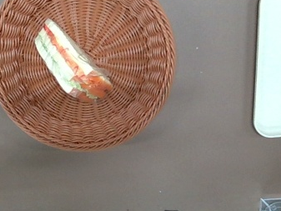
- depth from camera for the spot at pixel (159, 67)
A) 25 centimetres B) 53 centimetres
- B
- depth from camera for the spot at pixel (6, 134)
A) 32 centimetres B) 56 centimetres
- B
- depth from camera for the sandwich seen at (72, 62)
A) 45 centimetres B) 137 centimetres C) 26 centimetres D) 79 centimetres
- A
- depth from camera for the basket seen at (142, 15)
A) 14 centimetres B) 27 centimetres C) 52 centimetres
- C
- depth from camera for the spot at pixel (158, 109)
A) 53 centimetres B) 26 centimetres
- A
